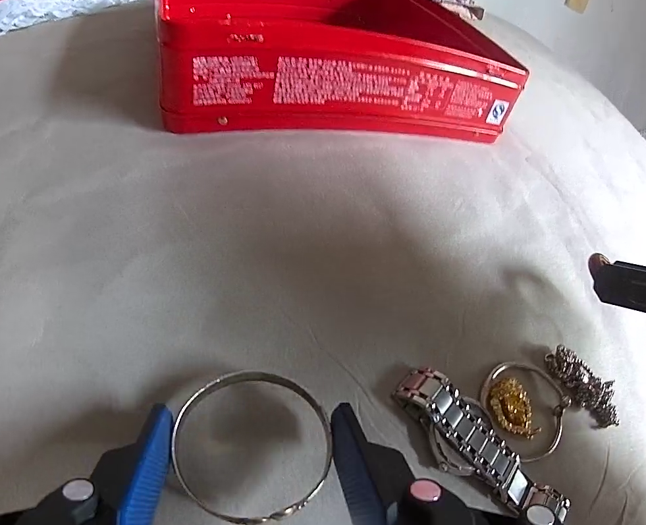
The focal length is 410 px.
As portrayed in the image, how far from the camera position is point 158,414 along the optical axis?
102mm

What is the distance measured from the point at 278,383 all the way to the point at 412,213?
11.9cm

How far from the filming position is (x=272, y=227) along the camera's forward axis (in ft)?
0.59

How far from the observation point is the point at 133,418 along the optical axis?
0.12 m

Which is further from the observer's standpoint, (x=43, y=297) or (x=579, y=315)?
(x=579, y=315)

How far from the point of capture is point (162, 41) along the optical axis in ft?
0.56

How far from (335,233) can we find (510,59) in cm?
21.8

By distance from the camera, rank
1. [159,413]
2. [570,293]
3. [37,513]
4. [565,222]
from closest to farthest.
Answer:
[37,513]
[159,413]
[570,293]
[565,222]

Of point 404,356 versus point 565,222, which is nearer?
point 404,356

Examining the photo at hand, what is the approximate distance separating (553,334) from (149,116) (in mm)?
256

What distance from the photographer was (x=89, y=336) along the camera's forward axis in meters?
0.13

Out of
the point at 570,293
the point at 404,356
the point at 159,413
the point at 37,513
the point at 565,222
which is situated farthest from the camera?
the point at 565,222

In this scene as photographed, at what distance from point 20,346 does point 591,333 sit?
0.28m

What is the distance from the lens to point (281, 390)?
13.5cm

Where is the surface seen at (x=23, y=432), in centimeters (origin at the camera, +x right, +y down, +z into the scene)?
(-10.0, 5.6, 10.0)

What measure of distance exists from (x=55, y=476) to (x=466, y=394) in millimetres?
156

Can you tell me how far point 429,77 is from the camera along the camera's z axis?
0.23 m

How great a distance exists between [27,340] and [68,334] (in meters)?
0.02

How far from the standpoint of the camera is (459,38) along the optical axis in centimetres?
30.9

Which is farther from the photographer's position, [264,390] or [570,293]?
[570,293]

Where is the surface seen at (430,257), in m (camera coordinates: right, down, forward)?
(0.053, -0.003, 0.193)

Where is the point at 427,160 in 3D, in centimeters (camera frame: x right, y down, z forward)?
(6.7, -6.5, 24.8)

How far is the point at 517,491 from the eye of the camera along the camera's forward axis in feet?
0.42
